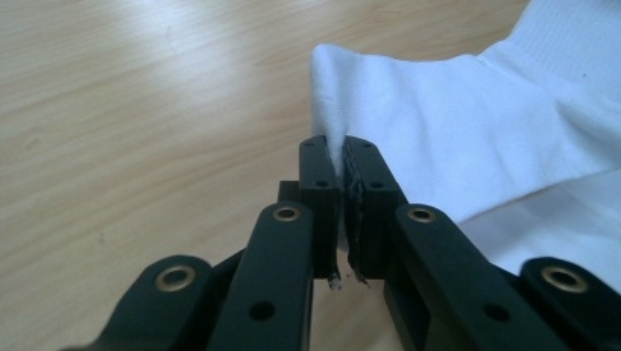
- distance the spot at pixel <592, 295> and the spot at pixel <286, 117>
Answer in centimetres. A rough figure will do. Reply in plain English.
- distance from the spot at pixel <592, 295> to the spot at pixel <286, 117> is roughly 20 cm
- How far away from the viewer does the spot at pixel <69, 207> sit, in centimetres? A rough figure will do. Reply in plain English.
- The estimated depth of the spot at pixel <69, 207> from the camera is 19 cm.
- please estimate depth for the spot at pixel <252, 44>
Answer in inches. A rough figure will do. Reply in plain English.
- Measured from the camera, the spot at pixel <252, 44> is 11 in away.
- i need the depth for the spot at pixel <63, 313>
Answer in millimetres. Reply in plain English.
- Looking through the camera, the spot at pixel <63, 313> is about 155 mm away.
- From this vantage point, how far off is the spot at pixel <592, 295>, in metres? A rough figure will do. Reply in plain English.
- The spot at pixel <592, 295> appears at a camera distance of 0.05 m.
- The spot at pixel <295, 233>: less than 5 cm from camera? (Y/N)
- N
